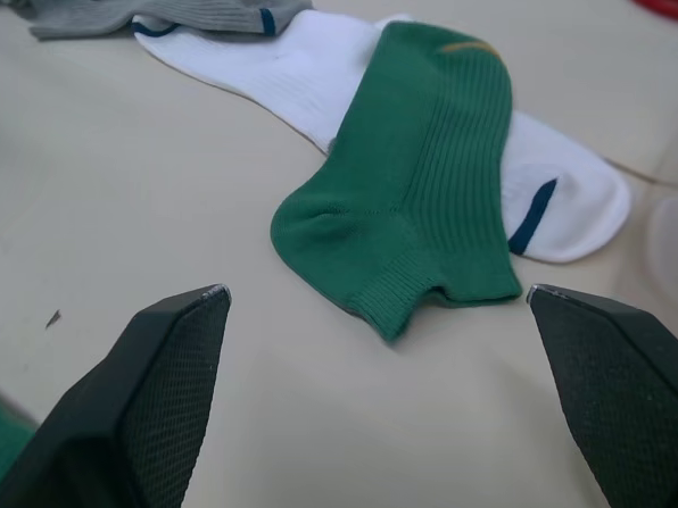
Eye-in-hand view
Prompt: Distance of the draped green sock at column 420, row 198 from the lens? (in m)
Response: 0.192 m

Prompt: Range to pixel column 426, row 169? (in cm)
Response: 20.1 cm

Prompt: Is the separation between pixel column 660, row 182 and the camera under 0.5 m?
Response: Yes

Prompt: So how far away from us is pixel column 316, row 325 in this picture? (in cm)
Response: 15.9 cm

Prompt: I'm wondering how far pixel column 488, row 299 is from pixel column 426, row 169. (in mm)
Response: 67 mm

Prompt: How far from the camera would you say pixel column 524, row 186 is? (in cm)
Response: 20.7 cm

